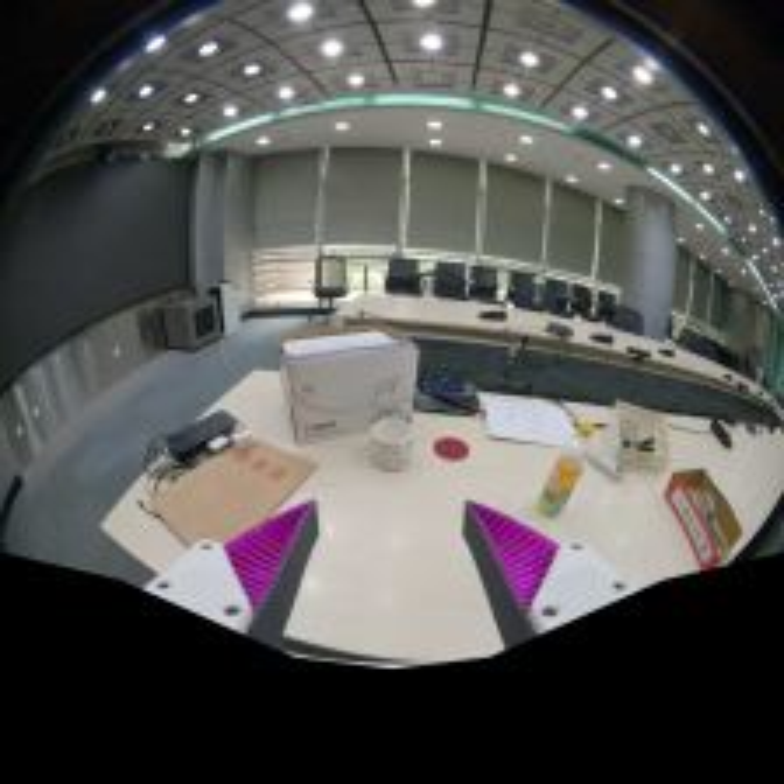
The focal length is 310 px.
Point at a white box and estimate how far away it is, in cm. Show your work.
Pixel: (348, 379)
Edges: (284, 392), (416, 373)
Size in pixels = √((416 − 284)² + (392 − 373)²) = 133 px
Real size ≈ 31.9 cm
Distance = focal length × real size ÷ size in pixels = 310 × 31.9 ÷ 133 = 74.4 cm
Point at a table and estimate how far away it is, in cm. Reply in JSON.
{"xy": [421, 561], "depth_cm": 45.4}
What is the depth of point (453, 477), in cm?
64.7
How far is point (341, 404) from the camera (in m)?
0.712
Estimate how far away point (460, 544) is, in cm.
48.7
